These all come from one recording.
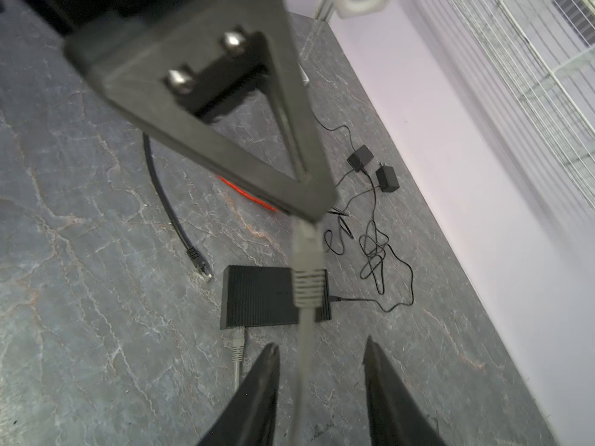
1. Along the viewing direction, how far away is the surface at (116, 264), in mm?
293
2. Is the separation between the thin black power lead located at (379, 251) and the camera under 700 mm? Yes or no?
Yes
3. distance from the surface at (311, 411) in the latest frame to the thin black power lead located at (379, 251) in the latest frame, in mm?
261
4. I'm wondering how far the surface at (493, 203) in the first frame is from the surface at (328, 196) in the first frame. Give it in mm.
579
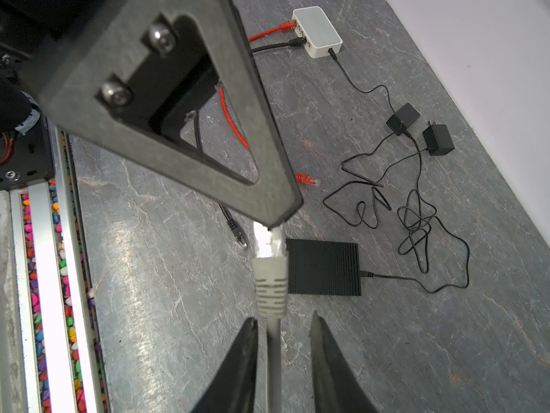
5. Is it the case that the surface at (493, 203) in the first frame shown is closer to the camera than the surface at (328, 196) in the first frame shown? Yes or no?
No
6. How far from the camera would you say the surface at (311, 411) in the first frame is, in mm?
317
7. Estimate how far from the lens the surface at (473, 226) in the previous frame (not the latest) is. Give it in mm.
543
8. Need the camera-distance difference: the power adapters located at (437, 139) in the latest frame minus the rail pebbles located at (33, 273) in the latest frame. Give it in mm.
123
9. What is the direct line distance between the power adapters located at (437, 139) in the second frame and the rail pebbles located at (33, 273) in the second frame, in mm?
626
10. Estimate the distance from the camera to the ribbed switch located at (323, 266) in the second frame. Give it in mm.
311
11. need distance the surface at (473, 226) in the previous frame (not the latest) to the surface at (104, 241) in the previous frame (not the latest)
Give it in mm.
666
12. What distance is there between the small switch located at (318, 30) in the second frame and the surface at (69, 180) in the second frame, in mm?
492
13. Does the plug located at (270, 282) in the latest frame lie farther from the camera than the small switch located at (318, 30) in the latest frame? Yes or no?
No
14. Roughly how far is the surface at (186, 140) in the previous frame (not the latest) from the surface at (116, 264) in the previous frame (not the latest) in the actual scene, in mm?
271
